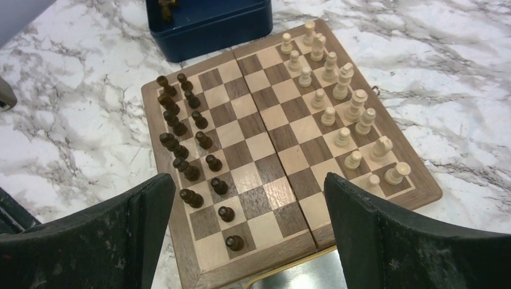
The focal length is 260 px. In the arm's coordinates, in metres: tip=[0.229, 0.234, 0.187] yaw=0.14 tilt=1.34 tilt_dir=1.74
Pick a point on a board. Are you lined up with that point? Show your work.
Board: pixel (279, 153)
Spot straight below the gripper: (270, 224)
Offset right in the picture ≈ 0.012 m
Offset up in the picture ≈ 0.080 m
Picture right, in the arm's axes = (cos(yaw), sin(yaw)) = (cos(0.14), sin(0.14)) = (0.990, 0.140)
Picture up, in the arm's axes = (-sin(yaw), cos(yaw)) = (-0.140, 0.990)
Move = offset right × picture right + offset up × picture up = 0.012 × (0.990, 0.140) + 0.080 × (-0.140, 0.990) = (0.001, 0.081) m
Target = tip + move = (0.229, 0.234) + (0.001, 0.081) = (0.230, 0.315) m
Distance to move = √(0.001² + 0.081²) = 0.081 m
Lined up (within 0.02 m)? 0.081 ≥ 0.02, so no
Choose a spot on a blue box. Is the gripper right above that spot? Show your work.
Blue box: pixel (211, 25)
Spot straight below the gripper: (270, 224)
Offset right in the picture ≈ -0.073 m
Offset up in the picture ≈ 0.273 m
Picture right, in the arm's axes = (cos(yaw), sin(yaw)) = (cos(0.14), sin(0.14)) = (0.990, 0.140)
Picture up, in the arm's axes = (-sin(yaw), cos(yaw)) = (-0.140, 0.990)
Move = offset right × picture right + offset up × picture up = -0.073 × (0.990, 0.140) + 0.273 × (-0.140, 0.990) = (-0.110, 0.260) m
Target = tip + move = (0.229, 0.234) + (-0.110, 0.260) = (0.119, 0.494) m
Distance to move = √((-0.110)² + 0.260²) = 0.282 m
Lined up (within 0.02 m)? 0.282 ≥ 0.02, so no
